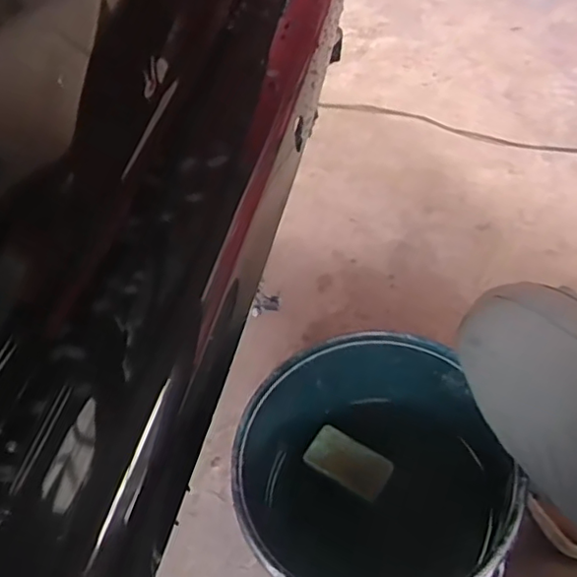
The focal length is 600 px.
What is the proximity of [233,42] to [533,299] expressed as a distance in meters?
0.363

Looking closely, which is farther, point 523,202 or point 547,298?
point 523,202

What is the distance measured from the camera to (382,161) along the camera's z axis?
1.468m

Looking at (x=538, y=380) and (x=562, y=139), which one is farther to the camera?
(x=562, y=139)

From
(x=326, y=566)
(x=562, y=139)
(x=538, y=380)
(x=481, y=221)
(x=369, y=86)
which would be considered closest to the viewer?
(x=538, y=380)

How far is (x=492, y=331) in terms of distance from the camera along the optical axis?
564 millimetres

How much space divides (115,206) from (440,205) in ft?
3.531

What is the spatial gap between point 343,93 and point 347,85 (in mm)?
53

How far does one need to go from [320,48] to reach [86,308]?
320 mm

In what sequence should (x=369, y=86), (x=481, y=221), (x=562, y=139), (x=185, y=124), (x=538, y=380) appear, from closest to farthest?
1. (x=185, y=124)
2. (x=538, y=380)
3. (x=481, y=221)
4. (x=562, y=139)
5. (x=369, y=86)

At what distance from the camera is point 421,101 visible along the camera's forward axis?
1587 mm

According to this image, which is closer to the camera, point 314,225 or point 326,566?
point 326,566

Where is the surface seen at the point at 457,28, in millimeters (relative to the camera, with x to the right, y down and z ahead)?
(513, -791, 1829)

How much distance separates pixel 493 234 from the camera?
49.10 inches

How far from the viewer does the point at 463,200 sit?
4.405 feet

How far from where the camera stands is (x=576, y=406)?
1.743 ft

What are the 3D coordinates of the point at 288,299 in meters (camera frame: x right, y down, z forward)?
(0.001, 0.022, 1.191)

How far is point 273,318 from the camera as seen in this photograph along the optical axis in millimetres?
1154

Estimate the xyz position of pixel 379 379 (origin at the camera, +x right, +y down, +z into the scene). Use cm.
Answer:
(11.7, 11.7, 77.6)

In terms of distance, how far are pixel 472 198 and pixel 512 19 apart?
814 mm

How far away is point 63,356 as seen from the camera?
1.013ft

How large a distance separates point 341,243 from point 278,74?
836mm

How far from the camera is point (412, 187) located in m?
1.380
